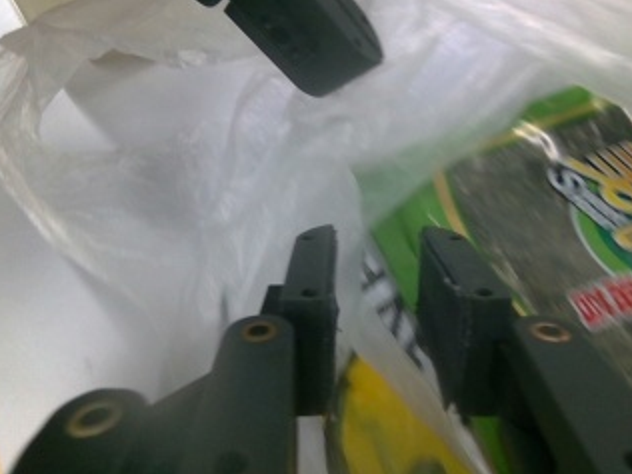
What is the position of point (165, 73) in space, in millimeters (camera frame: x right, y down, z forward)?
(-75, -82, 220)

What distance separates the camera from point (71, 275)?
0.180 metres

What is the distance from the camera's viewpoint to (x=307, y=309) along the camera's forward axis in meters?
0.074

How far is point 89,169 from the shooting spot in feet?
0.647

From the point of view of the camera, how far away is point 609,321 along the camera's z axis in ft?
0.299

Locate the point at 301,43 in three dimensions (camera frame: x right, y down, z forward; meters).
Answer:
(-0.004, -0.059, 0.132)

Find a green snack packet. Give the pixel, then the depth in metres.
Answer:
[615, 227], 0.105 metres

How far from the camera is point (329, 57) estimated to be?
0.435ft

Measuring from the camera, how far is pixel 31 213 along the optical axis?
0.646ft

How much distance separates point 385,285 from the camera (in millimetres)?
121

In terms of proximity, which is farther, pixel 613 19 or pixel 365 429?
pixel 613 19

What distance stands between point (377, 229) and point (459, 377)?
0.066 m

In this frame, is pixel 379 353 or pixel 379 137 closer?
pixel 379 353

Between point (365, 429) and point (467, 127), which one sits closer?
point (365, 429)

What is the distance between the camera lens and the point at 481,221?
120 mm

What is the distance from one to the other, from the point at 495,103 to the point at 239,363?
142 millimetres

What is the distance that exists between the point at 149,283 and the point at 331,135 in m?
0.091

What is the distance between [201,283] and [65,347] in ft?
0.188
